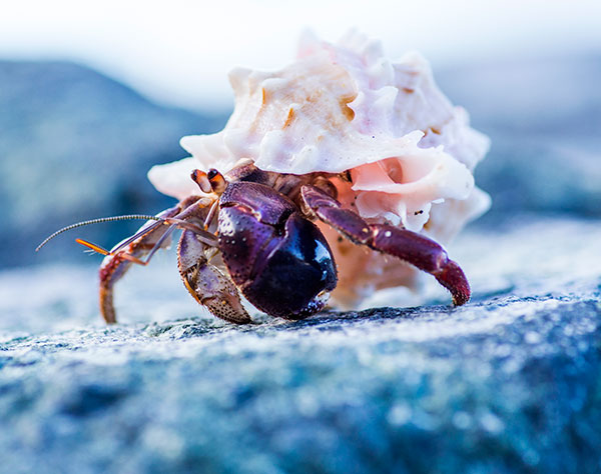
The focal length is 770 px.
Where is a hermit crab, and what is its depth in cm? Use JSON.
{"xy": [316, 188], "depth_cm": 15.5}
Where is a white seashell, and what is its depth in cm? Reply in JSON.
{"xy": [353, 136], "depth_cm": 15.6}
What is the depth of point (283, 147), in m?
0.16
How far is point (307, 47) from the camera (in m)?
0.18
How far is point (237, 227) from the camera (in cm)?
14.4
